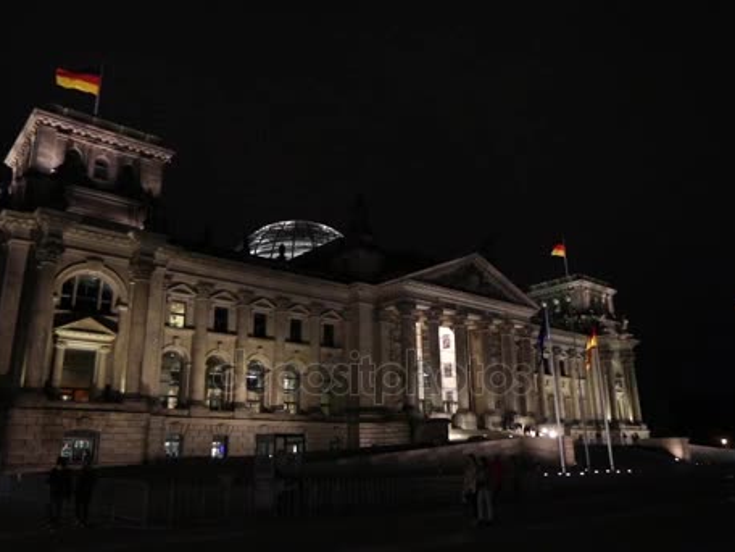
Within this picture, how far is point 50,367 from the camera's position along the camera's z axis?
3858cm

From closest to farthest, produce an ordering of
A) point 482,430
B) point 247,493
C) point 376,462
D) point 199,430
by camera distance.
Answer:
point 247,493 → point 376,462 → point 199,430 → point 482,430

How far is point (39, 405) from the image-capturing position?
36.2 metres

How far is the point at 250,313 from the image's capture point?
164ft

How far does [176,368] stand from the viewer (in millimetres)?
45662

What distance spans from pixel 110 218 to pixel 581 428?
184 feet

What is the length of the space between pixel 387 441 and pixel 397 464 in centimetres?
1512

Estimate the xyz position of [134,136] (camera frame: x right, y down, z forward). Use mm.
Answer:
(-16547, -9903, 46689)

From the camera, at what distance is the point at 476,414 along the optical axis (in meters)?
57.5

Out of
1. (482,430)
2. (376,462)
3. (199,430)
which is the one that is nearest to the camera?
(376,462)

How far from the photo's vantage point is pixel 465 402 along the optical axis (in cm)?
5756

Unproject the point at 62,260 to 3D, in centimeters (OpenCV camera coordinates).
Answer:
(-1863, -93, 4011)

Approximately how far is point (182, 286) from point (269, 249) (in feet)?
83.8

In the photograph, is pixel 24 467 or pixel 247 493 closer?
pixel 247 493

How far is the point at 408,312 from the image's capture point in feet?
179

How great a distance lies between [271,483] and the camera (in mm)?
20491

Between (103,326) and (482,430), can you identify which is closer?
(103,326)

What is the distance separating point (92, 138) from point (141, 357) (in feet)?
51.5

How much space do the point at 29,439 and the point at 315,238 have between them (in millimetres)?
41852

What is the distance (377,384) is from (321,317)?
726 centimetres

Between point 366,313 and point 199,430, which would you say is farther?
point 366,313

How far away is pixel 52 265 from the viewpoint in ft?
128

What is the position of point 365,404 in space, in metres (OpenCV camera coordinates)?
(-0.19, 10.24, 52.31)
